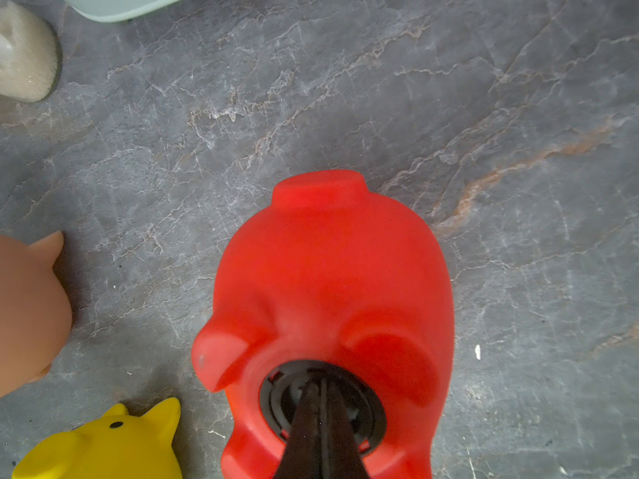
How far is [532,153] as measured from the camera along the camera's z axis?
0.491ft

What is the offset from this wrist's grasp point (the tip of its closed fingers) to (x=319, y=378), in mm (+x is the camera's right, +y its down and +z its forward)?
(0, -9, -10)

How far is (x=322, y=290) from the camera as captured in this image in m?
0.08

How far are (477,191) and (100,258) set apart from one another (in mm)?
289

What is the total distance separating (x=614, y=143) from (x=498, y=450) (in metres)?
0.18

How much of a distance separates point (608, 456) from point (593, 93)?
19.1 centimetres

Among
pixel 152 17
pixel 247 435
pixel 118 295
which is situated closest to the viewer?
pixel 247 435

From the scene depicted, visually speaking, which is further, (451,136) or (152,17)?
(152,17)

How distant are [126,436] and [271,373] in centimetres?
17.4

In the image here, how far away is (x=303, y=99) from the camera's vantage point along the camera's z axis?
0.574ft

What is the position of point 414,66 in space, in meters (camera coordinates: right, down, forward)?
(0.056, -0.095, 0.159)

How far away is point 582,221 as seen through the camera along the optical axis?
0.15 meters

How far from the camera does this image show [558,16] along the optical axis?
14.1cm

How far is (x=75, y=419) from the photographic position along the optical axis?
0.25 meters

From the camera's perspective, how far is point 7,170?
239mm

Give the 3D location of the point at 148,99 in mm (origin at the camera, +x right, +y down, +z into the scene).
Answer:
(-128, -98, 200)

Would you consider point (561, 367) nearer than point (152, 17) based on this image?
Yes

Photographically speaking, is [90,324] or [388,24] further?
[90,324]

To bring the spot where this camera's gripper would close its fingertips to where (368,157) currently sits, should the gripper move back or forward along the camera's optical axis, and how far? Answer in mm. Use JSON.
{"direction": "forward", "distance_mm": 74}

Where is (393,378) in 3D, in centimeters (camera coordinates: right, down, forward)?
(2.2, 3.9, 8.0)

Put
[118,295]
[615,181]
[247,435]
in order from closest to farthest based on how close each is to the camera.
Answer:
[247,435], [615,181], [118,295]

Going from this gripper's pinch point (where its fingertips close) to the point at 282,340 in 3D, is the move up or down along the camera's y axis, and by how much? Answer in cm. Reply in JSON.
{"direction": "up", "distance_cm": 2.2}

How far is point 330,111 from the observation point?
0.17 m

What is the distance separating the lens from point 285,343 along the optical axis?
8.2 cm

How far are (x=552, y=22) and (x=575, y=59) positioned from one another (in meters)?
0.02

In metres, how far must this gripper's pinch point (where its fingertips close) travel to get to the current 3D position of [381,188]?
0.12

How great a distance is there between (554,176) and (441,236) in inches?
2.57
